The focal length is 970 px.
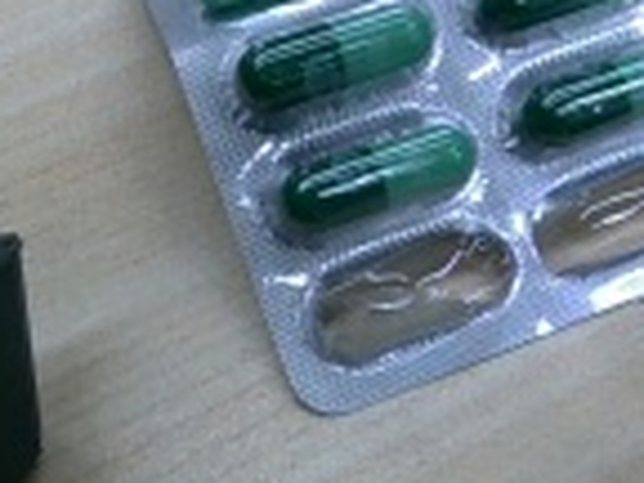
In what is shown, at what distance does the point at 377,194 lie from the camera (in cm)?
10.1

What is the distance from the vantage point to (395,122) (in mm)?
104

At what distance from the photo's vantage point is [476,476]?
0.101 m

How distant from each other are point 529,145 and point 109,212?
50mm

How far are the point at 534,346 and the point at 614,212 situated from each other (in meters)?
0.018

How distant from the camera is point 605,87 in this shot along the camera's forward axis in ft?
0.342

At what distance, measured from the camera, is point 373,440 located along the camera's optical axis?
0.103m

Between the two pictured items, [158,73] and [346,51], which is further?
[158,73]

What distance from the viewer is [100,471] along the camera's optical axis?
0.102 m

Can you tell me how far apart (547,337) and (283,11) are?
0.046 m

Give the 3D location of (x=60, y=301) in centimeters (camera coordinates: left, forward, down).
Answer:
(3.0, 11.1, 0.7)

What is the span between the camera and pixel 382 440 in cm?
10.3

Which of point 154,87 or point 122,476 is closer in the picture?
point 122,476

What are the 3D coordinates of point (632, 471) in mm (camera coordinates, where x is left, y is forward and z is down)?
(-33, 101, 24)

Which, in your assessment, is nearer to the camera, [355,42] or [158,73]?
[355,42]

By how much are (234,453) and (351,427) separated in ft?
0.041

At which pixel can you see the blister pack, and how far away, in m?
[436, 91], 0.105 m

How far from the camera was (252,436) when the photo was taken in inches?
4.08
